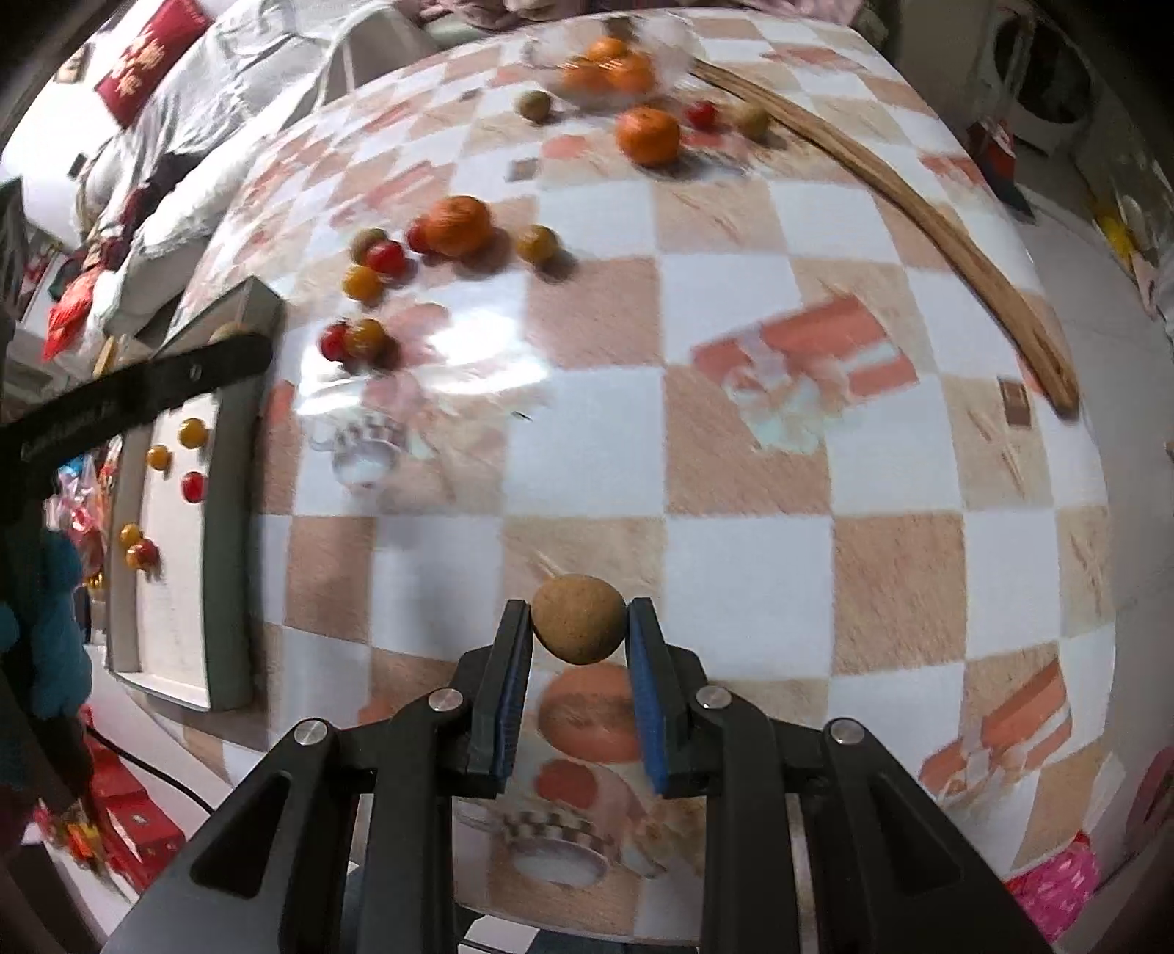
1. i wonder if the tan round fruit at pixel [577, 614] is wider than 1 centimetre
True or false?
true
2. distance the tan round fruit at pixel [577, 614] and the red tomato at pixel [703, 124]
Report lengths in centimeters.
29 centimetres
